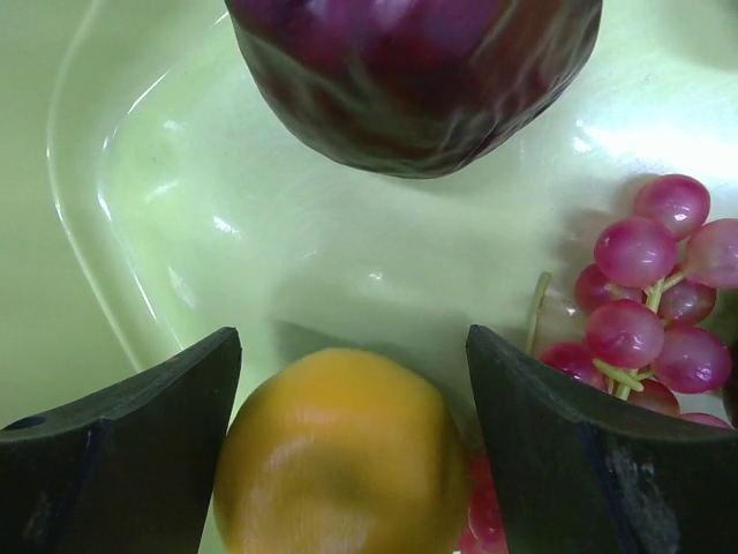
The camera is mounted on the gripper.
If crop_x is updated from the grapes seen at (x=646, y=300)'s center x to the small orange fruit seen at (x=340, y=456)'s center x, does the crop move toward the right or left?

left

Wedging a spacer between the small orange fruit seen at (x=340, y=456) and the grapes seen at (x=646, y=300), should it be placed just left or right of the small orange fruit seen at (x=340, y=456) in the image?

right

